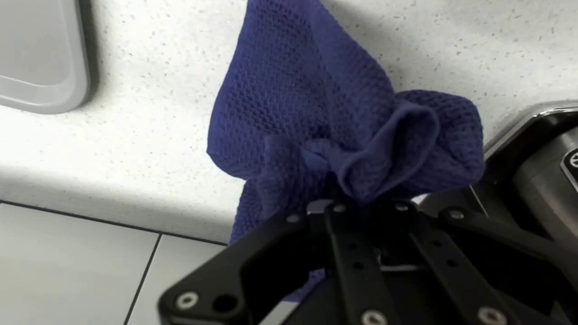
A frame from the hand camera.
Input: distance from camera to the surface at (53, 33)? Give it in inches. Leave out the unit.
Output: 10.0
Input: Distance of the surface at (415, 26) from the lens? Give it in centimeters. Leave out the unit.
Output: 23.7
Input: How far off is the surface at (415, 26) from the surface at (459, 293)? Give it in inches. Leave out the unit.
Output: 8.3
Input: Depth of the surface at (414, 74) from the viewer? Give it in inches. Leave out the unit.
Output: 10.4
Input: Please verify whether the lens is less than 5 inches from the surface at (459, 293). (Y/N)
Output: Y
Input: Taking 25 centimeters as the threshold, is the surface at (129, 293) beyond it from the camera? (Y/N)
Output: Y
